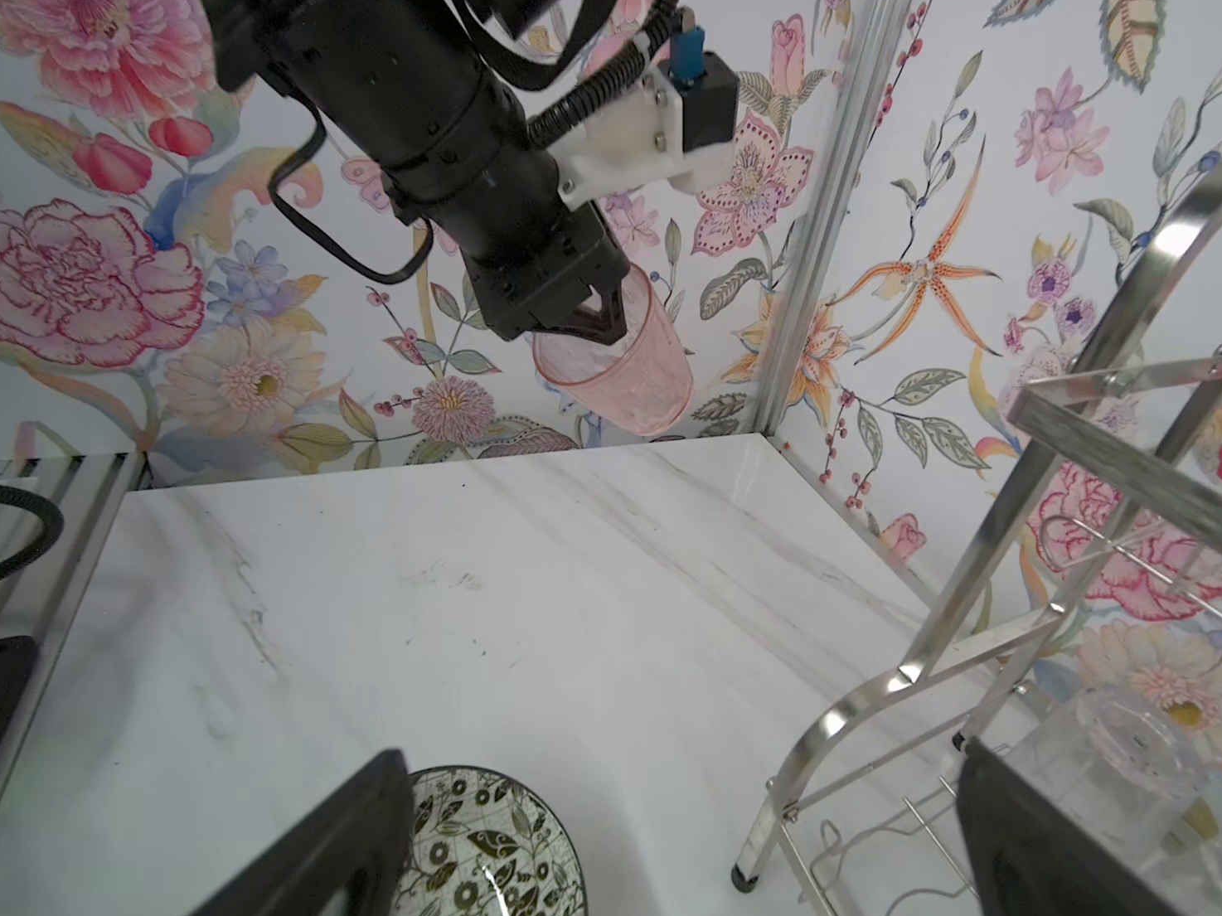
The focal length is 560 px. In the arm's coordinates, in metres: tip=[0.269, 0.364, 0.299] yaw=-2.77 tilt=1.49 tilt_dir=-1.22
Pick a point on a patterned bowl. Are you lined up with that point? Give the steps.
Patterned bowl: at (487, 908)
Going straight down, the gripper lands: below the picture
Error right in the picture ≈ -0.042 m
Error up in the picture ≈ 0.073 m
Picture right, in the arm's axes = (cos(yaw), sin(yaw)) = (cos(-2.77), sin(-2.77)) = (-0.932, -0.363)
Picture up, in the arm's axes = (-sin(yaw), cos(yaw)) = (0.363, -0.932)
Move = error right × picture right + error up × picture up = -0.042 × (-0.932, -0.363) + 0.073 × (0.363, -0.932) = (0.066, -0.053) m
New position = tip + move = (0.269, 0.364) + (0.066, -0.053) = (0.335, 0.311) m
Distance to move = √(0.066² + (-0.053)²) = 0.085 m
Lined up (within 0.02 m)? 0.085 ≥ 0.02, so no
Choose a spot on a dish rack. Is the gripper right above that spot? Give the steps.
Dish rack: at (1057, 411)
Going straight down, the gripper lands: below the picture
Error right in the picture ≈ 0.110 m
Error up in the picture ≈ 0.096 m
Picture right, in the arm's axes = (cos(yaw), sin(yaw)) = (cos(-2.77), sin(-2.77)) = (-0.932, -0.363)
Picture up, in the arm's axes = (-sin(yaw), cos(yaw)) = (0.363, -0.932)
Move = error right × picture right + error up × picture up = 0.110 × (-0.932, -0.363) + 0.096 × (0.363, -0.932) = (-0.068, -0.129) m
New position = tip + move = (0.269, 0.364) + (-0.068, -0.129) = (0.201, 0.235) m
Distance to move = √((-0.068)² + (-0.129)²) = 0.146 m
Lined up (within 0.02 m)? 0.146 ≥ 0.02, so no
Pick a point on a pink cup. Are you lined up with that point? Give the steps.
Pink cup: at (631, 380)
Going straight down, the gripper lands: below the picture
Error right in the picture ≈ -0.016 m
Error up in the picture ≈ 0.222 m
Picture right, in the arm's axes = (cos(yaw), sin(yaw)) = (cos(-2.77), sin(-2.77)) = (-0.932, -0.363)
Picture up, in the arm's axes = (-sin(yaw), cos(yaw)) = (0.363, -0.932)
Move = error right × picture right + error up × picture up = -0.016 × (-0.932, -0.363) + 0.222 × (0.363, -0.932) = (0.095, -0.201) m
New position = tip + move = (0.269, 0.364) + (0.095, -0.201) = (0.364, 0.163) m
Distance to move = √(0.095² + (-0.201)²) = 0.222 m
Lined up (within 0.02 m)? 0.222 ≥ 0.02, so no
